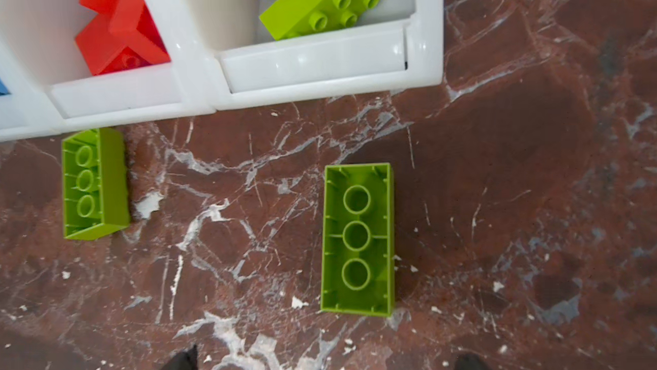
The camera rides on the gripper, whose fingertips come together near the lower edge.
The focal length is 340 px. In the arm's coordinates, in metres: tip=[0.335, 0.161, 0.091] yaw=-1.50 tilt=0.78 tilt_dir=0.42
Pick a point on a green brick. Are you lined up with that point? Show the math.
Green brick: at (358, 194)
Where the gripper would land, going straight down: (370, 323)
Offset right in the picture ≈ -0.001 m
Offset up in the picture ≈ 0.057 m
Picture right, in the arm's axes = (cos(yaw), sin(yaw)) = (cos(-1.50), sin(-1.50)) = (0.071, -0.997)
Picture up, in the arm's axes = (-sin(yaw), cos(yaw)) = (0.997, 0.071)
Move = offset right × picture right + offset up × picture up = -0.001 × (0.071, -0.997) + 0.057 × (0.997, 0.071) = (0.057, 0.005) m
New position = tip + move = (0.335, 0.161) + (0.057, 0.005) = (0.392, 0.166) m
Length of the move = √(0.057² + 0.005²) = 0.057 m
Lined up (within 0.02 m)? 0.057 ≥ 0.02, so no
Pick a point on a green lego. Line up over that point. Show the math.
Green lego: at (93, 166)
Where the gripper would land, going straight down: (370, 323)
Offset right in the picture ≈ -0.175 m
Offset up in the picture ≈ 0.086 m
Picture right, in the arm's axes = (cos(yaw), sin(yaw)) = (cos(-1.50), sin(-1.50)) = (0.071, -0.997)
Picture up, in the arm's axes = (-sin(yaw), cos(yaw)) = (0.997, 0.071)
Move = offset right × picture right + offset up × picture up = -0.175 × (0.071, -0.997) + 0.086 × (0.997, 0.071) = (0.073, 0.181) m
New position = tip + move = (0.335, 0.161) + (0.073, 0.181) = (0.408, 0.342) m
Length of the move = √(0.073² + 0.181²) = 0.195 m
Lined up before moving (within 0.02 m)? 0.195 ≥ 0.02, so no
